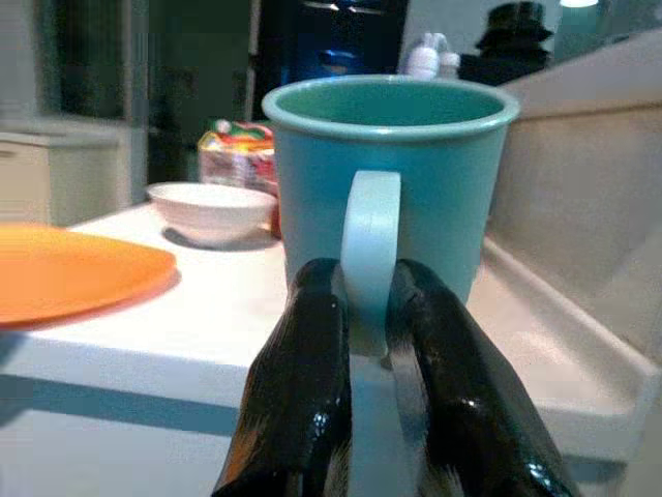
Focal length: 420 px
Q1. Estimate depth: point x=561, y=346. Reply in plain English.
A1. The distance from the camera to point x=561, y=346 is 327 millimeters.

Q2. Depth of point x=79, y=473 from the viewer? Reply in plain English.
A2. Relative to the camera, point x=79, y=473 sits at a depth of 322 millimeters.

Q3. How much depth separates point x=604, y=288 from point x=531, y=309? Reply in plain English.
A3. Along the optical axis, point x=531, y=309 is offset behind point x=604, y=288 by 85 millimeters.

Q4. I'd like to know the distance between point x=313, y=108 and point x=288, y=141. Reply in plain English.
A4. A straight line from point x=313, y=108 to point x=288, y=141 would be 45 millimeters long.

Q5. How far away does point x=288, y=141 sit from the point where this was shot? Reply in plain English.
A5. Point x=288, y=141 sits 125 millimeters from the camera.

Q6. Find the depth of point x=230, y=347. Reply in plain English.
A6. The depth of point x=230, y=347 is 277 millimeters.

